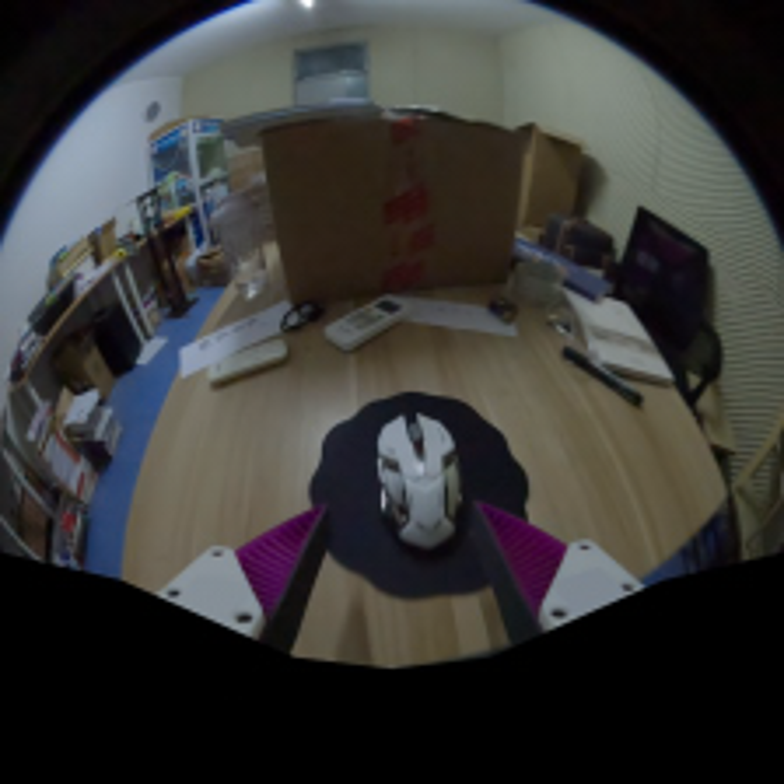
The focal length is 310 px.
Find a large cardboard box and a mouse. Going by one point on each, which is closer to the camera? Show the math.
Large cardboard box: pixel (362, 204), depth ≈ 38.6 cm
Mouse: pixel (418, 456), depth ≈ 24.2 cm
Comparison: 24.2 < 38.6
Answer: mouse
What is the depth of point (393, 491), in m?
0.231
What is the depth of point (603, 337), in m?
0.406
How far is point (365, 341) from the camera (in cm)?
41.7
